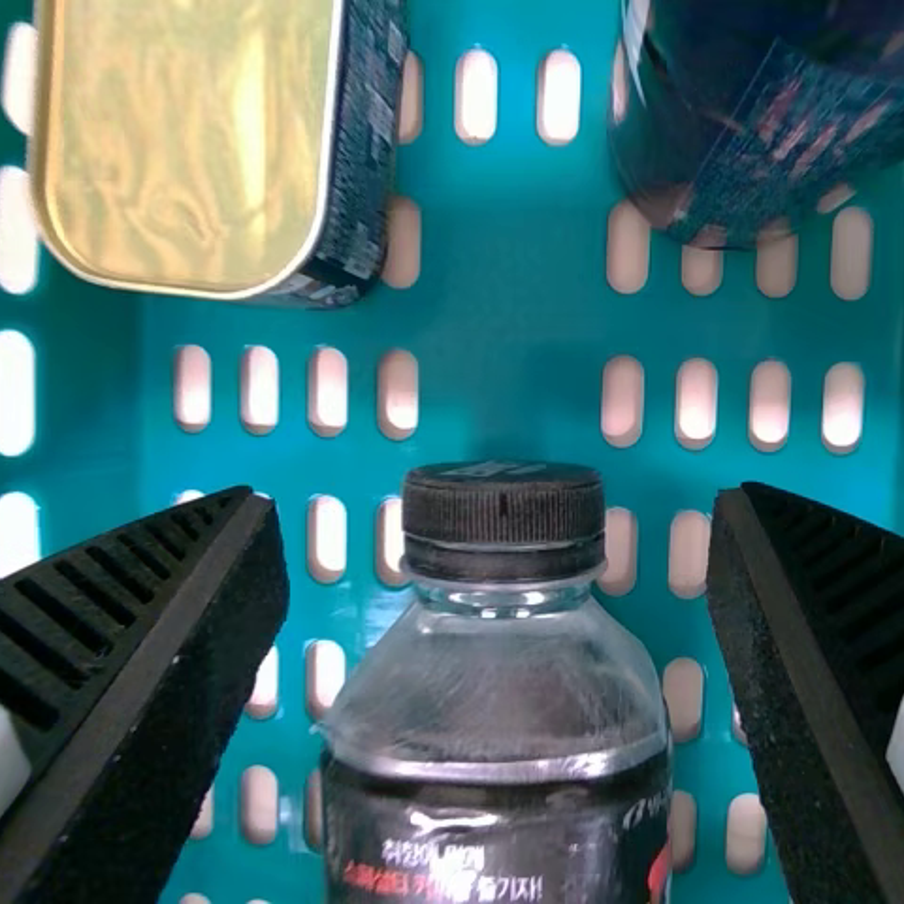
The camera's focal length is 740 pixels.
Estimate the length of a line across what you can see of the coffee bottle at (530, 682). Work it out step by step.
Real size ≈ 5.9 cm
Edge pixels: (347, 682), (658, 682)
Size in pixels = 658 − 347 = 311 px
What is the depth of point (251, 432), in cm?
18.9
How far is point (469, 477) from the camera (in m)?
0.136
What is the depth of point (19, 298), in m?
0.156
